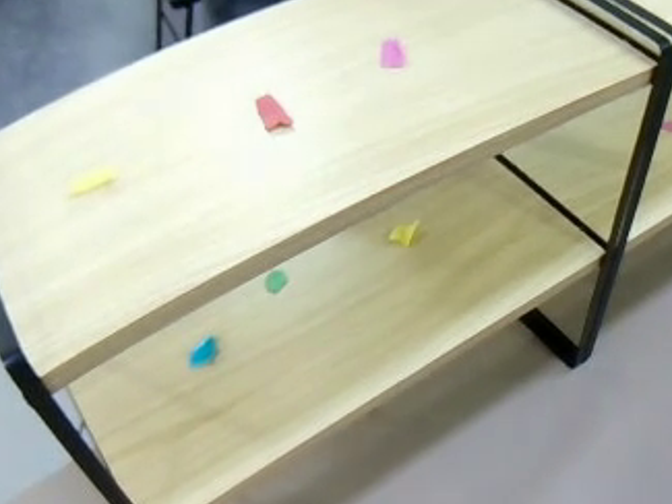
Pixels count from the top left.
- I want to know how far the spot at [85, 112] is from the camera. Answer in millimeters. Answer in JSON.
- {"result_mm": 433}
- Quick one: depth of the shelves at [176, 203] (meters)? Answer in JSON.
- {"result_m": 0.370}
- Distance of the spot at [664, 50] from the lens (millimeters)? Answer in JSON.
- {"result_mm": 419}
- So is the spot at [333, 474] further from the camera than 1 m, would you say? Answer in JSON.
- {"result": false}
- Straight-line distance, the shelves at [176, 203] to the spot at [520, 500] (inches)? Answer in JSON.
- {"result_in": 15.8}
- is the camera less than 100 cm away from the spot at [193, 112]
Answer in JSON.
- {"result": true}
